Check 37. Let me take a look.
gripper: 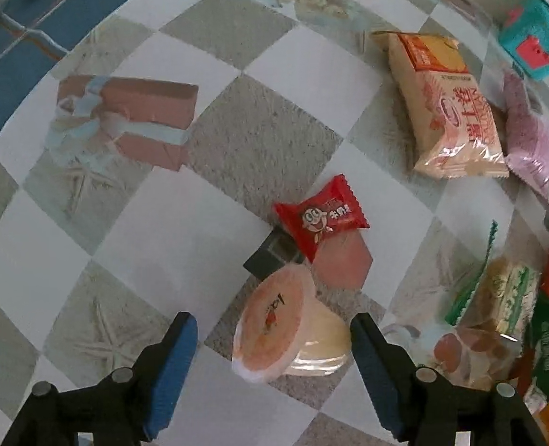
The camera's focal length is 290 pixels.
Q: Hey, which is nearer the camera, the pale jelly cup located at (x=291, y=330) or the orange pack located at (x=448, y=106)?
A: The pale jelly cup
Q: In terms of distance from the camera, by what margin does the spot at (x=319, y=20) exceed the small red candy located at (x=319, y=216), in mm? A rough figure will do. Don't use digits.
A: Forty-one millimetres
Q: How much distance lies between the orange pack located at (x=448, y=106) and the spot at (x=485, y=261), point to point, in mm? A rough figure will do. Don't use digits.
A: Eighty-seven millimetres
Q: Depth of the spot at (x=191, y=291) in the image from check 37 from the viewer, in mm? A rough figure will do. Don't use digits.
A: One hundred twenty-one millimetres
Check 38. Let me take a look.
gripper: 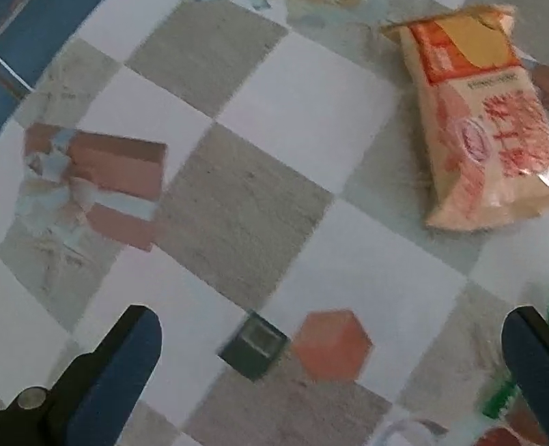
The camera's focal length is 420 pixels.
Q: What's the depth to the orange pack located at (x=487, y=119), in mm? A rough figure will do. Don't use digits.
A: One hundred forty-one millimetres
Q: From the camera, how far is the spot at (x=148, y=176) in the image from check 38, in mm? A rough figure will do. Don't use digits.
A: One hundred eighty-five millimetres
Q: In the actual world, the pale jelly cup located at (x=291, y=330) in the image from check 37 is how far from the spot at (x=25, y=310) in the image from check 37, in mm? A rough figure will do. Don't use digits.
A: One hundred thirty-three millimetres
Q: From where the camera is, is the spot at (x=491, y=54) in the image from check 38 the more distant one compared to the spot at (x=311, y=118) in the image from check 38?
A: Nope
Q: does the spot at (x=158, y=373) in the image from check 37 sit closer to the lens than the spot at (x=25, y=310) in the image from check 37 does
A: Yep
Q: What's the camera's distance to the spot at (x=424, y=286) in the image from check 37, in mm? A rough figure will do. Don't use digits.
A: One hundred thirty-eight millimetres
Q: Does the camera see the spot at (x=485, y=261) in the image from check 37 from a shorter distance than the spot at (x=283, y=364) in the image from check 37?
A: Nope
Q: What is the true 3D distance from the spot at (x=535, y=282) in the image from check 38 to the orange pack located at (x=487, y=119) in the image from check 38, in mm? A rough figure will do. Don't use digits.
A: Seventy-six millimetres
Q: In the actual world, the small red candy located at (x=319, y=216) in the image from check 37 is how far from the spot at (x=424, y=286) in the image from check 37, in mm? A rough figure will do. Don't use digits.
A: Seventy-three millimetres
